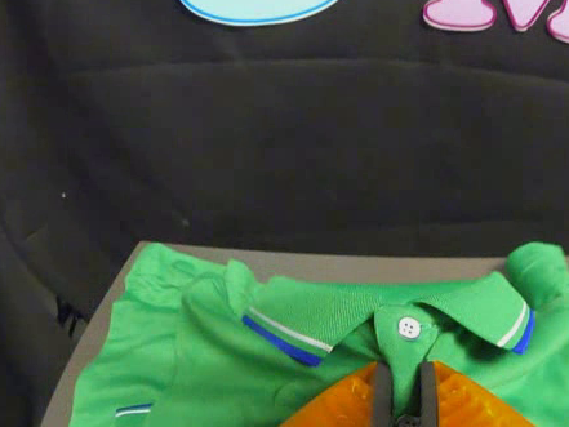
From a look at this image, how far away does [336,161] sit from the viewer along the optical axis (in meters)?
0.75

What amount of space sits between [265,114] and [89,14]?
1.302ft

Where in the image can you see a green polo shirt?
[179, 385]

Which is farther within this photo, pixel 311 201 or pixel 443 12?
pixel 311 201

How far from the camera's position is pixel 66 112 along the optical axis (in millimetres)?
749

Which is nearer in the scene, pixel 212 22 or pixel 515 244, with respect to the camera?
pixel 212 22

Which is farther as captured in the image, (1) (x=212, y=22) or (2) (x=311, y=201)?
(2) (x=311, y=201)

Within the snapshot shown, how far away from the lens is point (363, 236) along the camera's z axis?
2.761 feet

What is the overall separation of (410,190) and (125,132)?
1.838ft

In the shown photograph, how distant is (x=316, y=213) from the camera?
0.82 metres

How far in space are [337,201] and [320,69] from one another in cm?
28.9

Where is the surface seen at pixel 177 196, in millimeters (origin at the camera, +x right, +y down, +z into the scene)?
(-220, -36, 842)

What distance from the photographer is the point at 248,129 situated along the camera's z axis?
0.73m

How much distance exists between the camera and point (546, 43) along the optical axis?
21.28 inches

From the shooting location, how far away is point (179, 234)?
0.91 meters

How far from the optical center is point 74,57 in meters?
0.67

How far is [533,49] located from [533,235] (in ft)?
1.50

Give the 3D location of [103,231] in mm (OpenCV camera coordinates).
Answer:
(-434, 51, 938)
